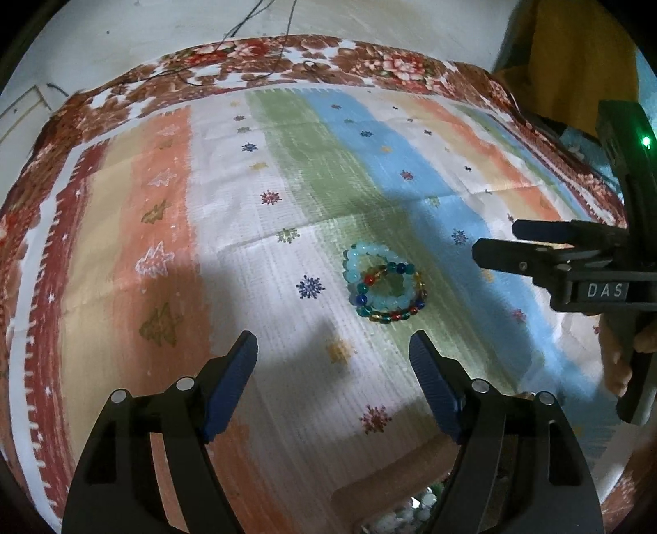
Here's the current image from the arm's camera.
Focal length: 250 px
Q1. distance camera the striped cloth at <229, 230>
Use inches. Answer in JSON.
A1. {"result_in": 9.1}

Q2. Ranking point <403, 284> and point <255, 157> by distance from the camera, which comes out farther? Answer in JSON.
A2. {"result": "point <255, 157>"}

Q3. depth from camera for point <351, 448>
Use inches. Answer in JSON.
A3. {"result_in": 5.7}

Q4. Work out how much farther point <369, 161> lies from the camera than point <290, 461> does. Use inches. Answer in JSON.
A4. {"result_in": 7.7}

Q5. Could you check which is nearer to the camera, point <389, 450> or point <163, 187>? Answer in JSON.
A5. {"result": "point <389, 450>"}

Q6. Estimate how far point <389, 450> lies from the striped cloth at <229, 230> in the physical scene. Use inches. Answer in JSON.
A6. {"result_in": 9.3}

